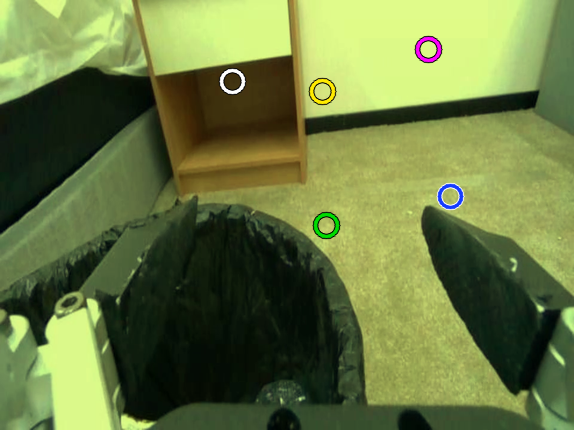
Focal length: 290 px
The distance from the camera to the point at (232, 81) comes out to 1056 millimetres.
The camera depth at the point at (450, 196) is 730 millimetres.
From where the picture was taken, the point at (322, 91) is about 1073 millimetres away.
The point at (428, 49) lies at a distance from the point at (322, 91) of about 373 millimetres.
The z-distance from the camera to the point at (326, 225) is 708 millimetres.
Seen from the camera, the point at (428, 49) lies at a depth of 992 millimetres.
